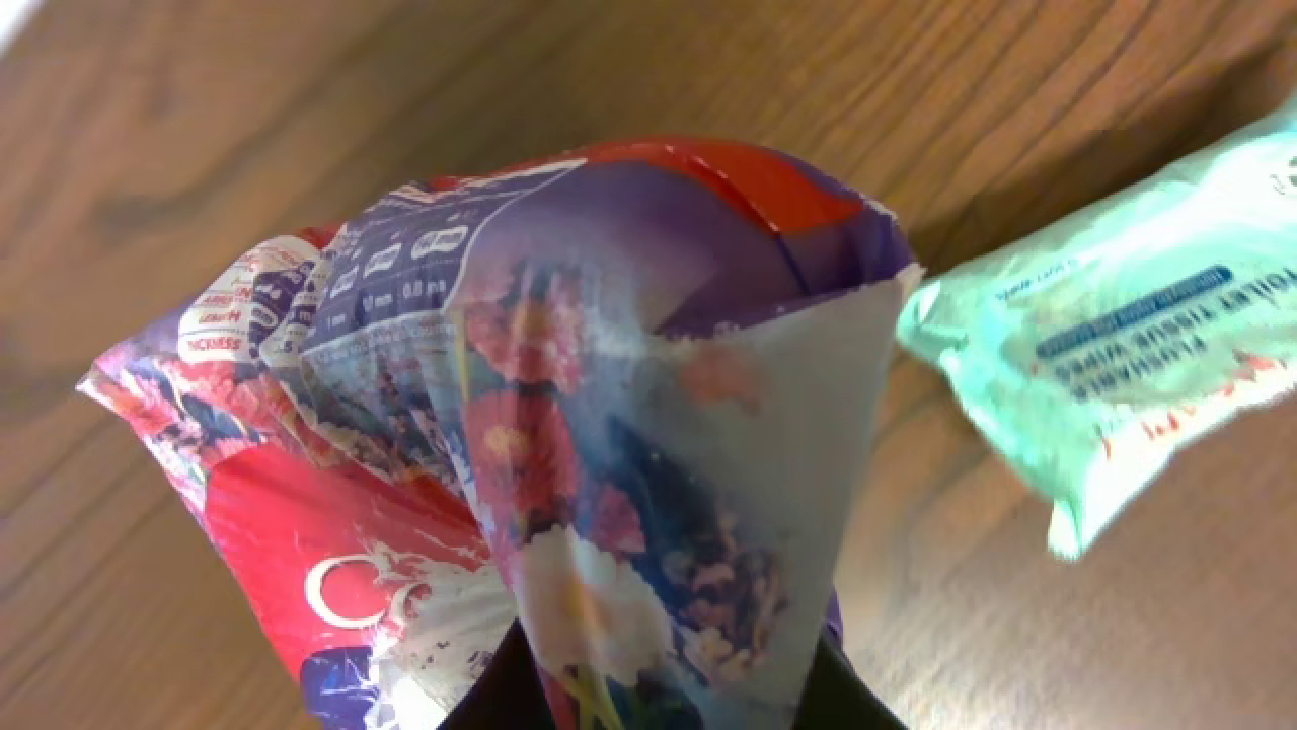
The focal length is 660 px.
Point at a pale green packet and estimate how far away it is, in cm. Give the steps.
Position in the image: (1105, 335)
Opposite edges: (1086, 208), (1236, 412)
Size in the image = √((1236 − 1086)² + (412 − 208)²) = 253 px
Real size ≈ 6.0 cm
Distance from the camera = focal length × real size / size in the image = 660 × 6.0 / 253 = 15.7 cm
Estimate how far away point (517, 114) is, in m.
0.204
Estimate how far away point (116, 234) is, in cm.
22.2
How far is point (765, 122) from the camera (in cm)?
19.5
